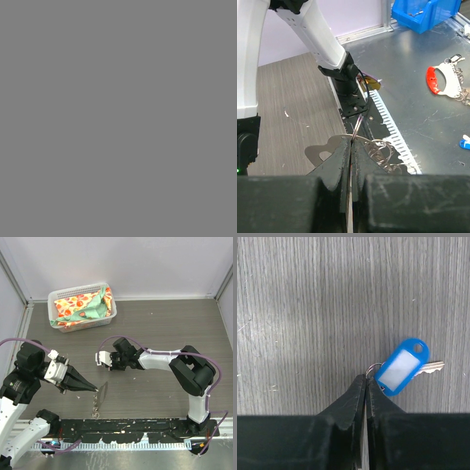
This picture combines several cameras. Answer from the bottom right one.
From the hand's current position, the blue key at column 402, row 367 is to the right.
